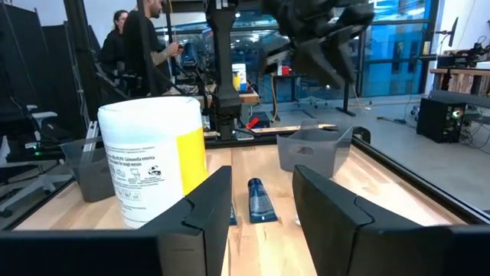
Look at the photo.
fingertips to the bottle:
6.4 inches
